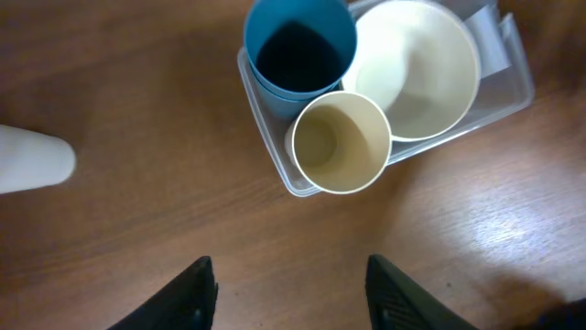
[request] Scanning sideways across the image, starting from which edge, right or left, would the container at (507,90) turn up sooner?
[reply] right
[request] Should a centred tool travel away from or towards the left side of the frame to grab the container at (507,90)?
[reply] away from
